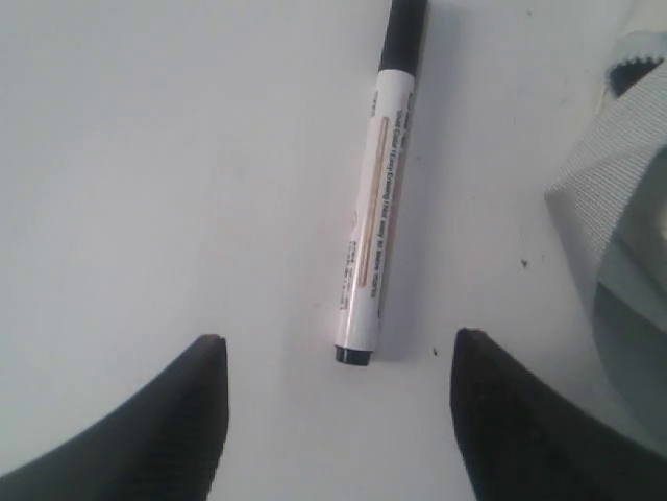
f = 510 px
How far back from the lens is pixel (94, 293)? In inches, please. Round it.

7 in

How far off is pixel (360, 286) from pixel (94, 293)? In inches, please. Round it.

4 in

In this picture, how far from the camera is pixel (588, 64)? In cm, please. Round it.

20 cm

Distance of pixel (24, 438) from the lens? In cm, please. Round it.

17 cm

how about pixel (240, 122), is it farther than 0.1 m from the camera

yep

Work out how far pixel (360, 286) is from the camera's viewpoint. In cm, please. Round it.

17 cm

